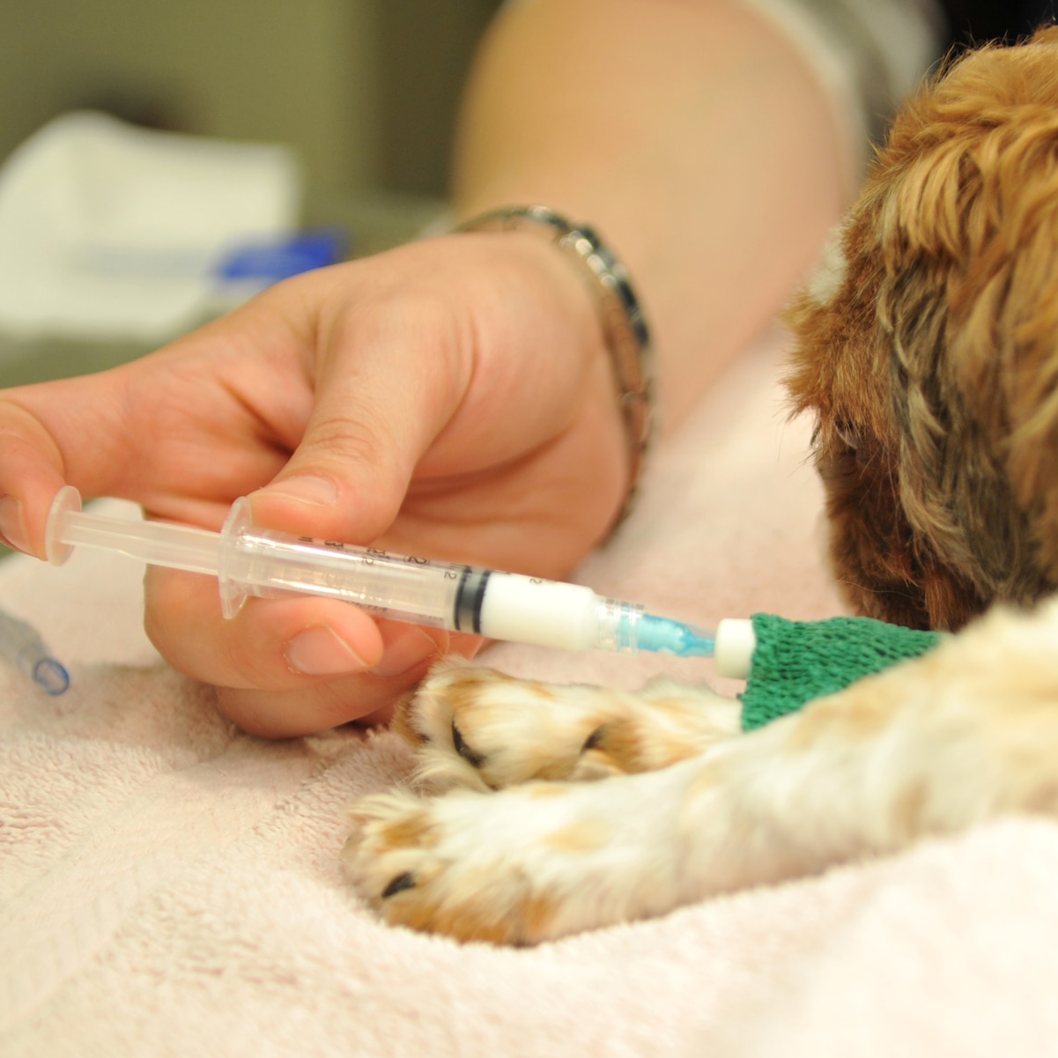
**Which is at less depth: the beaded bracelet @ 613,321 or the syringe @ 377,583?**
Looks like the syringe.

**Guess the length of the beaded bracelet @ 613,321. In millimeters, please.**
Approximately 73 millimeters.

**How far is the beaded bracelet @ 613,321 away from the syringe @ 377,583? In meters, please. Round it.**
About 0.12 meters apart.

